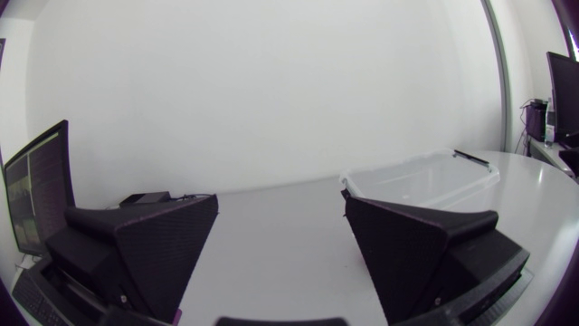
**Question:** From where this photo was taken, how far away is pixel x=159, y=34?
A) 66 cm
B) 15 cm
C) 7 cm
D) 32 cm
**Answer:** A

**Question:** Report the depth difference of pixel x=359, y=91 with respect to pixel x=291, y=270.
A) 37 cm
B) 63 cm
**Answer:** A

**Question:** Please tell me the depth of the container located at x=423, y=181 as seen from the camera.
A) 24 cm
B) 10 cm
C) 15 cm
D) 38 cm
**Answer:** D

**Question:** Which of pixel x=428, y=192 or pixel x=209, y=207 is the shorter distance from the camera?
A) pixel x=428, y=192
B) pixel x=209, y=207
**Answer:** B

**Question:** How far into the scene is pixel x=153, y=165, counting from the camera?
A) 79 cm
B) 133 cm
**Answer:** A

